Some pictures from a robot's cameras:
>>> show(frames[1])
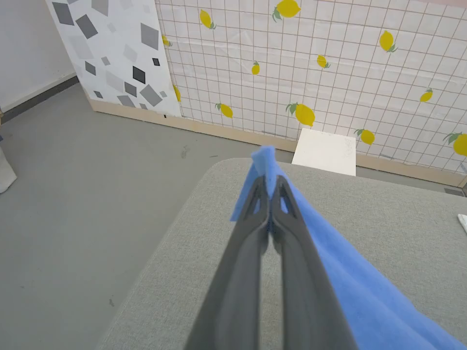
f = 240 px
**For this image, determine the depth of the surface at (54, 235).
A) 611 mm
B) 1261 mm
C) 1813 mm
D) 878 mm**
D)

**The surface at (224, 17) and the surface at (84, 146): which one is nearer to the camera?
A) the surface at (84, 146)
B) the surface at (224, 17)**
B)

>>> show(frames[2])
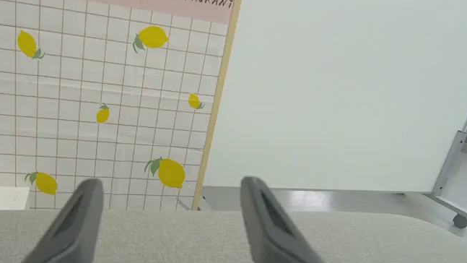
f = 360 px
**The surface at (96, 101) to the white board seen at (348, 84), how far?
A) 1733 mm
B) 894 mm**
B)

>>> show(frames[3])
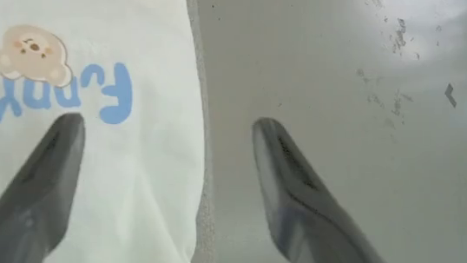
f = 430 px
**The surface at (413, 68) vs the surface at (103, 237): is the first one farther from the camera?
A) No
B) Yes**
B)

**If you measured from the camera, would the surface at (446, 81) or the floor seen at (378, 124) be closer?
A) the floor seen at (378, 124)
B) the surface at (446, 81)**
A)

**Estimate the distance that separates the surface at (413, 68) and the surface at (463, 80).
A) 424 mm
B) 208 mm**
B)

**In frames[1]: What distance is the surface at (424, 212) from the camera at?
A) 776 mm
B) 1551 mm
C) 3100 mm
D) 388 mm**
D)

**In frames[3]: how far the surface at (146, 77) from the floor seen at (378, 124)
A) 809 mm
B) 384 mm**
A)

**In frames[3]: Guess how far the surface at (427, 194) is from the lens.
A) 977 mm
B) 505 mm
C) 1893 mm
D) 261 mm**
A)

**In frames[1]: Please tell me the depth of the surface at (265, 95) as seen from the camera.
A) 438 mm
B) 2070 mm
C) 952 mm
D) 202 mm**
C)

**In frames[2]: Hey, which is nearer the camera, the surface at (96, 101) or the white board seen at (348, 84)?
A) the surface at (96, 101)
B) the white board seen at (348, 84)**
A)

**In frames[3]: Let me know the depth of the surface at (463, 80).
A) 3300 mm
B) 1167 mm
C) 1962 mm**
B)

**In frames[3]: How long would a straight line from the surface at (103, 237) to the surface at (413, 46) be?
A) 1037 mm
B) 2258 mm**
A)

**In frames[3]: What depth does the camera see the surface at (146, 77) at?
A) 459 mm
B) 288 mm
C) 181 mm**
C)

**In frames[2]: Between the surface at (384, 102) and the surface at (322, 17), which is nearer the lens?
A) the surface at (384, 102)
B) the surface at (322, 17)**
B)

